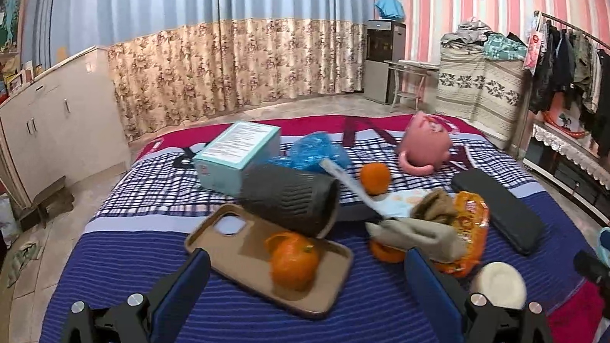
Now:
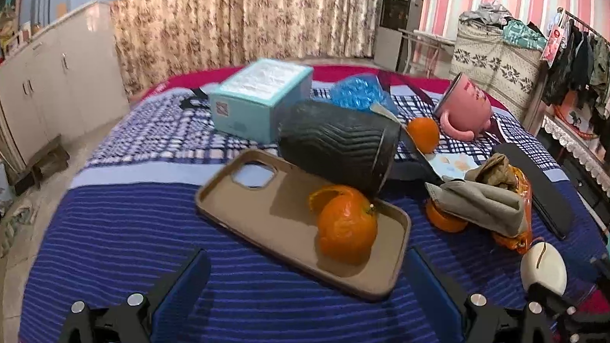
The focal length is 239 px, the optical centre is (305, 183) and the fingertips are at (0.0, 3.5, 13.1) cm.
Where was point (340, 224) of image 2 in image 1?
[284, 261]
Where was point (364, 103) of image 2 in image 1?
[315, 159]
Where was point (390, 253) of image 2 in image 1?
[332, 282]
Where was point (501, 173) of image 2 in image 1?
[438, 206]
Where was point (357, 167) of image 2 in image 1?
[294, 218]
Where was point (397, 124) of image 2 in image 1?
[332, 178]
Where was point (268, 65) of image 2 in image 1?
[242, 128]
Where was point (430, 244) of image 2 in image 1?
[372, 273]
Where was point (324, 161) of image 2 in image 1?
[273, 214]
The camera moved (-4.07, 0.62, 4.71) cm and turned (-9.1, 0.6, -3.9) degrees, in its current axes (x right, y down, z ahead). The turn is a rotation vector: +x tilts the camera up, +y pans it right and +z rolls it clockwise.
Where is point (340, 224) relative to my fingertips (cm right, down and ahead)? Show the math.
In image 1: (284, 261)
Lens distortion: small
Corrected for the turn = (284, 261) rotated by (9.1, -0.6, 3.9) degrees = (278, 219)
Shift in x = 278 − 340 = -62 px
Pixels from centre = 278 − 305 = -27 px
Depth = (focal length × move right − pixels from centre × move ahead) ÷ shift = (239 × (-4.07) − (-27) × 4.71) ÷ (-62) = (-972.73 − (-127.17)) ÷ (-62) = -845.56 ÷ (-62) = 13.6 cm
Right of the camera = (x − centre x) × depth ÷ focal length = (340 − 305) × 13.6 ÷ 239 = 2.0 cm
Down from the camera = (y − centre y) × depth ÷ focal length = (224 − 183) × 13.6 ÷ 239 = 2.3 cm
From the fingertips = (right, down, depth) − fingertips = (2.0, 2.3, 13.6) − (0.0, 3.5, 13.1) = (2.0, -1.2, 0.5) cm
Would the fingertips close on that exact spot? maybe
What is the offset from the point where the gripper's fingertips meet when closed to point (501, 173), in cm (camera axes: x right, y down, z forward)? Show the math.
In image 1: (438, 206)
Lens distortion: too large to triangulate
Estimated depth ≈ 14.3 cm
Right of the camera ≈ 15.6 cm
Down from the camera ≈ -0.9 cm
From the fingertips = (right, down, depth) − fingertips = (15.6, -0.9, 14.3) − (0.0, 3.5, 13.1) = (15.6, -4.4, 1.2) cm
Would the fingertips close on that exact spot? no
